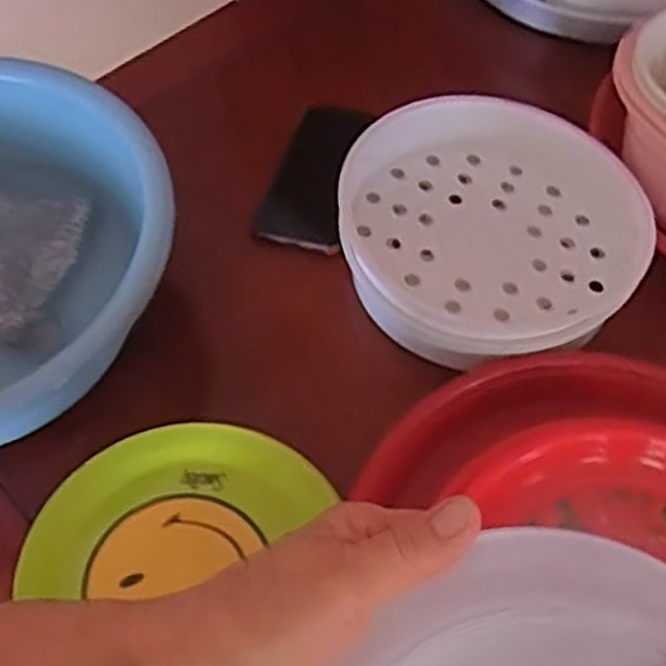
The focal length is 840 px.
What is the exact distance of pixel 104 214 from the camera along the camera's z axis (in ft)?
2.109

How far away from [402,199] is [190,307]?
0.195m

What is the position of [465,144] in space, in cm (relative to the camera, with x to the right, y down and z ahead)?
(10.8, -15.5, 69.0)

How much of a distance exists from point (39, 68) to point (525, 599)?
52.3 centimetres

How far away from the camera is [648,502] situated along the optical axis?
1.723 ft

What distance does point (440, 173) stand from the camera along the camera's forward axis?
0.687 metres

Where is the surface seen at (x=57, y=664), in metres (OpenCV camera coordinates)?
(-0.094, 0.113, 0.282)

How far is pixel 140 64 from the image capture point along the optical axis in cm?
81.0

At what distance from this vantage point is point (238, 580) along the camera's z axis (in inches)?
11.07

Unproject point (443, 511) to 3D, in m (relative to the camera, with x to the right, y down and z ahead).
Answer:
(0.038, 0.061, 0.287)

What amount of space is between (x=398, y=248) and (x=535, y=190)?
5.43 inches

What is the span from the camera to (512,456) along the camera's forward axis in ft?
1.715

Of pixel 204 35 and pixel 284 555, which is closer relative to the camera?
pixel 284 555

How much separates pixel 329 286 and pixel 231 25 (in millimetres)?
345

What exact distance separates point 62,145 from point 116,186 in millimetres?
52

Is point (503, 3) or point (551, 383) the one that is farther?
point (503, 3)

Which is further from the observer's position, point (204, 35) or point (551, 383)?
point (204, 35)

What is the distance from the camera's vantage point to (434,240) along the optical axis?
64.6cm

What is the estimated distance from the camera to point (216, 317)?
67.6 cm

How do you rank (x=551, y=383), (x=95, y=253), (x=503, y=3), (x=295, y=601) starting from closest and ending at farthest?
(x=295, y=601) < (x=551, y=383) < (x=95, y=253) < (x=503, y=3)

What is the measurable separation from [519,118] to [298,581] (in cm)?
50.5

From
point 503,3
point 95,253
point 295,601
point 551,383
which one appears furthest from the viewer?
point 503,3

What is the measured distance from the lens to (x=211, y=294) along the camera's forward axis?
0.684 meters
